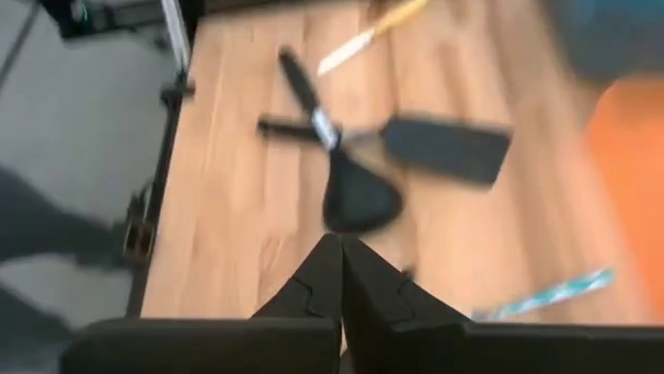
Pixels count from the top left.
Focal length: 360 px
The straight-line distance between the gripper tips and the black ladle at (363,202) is 11.4 inches.
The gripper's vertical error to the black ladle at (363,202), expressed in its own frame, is 3.8 inches down.
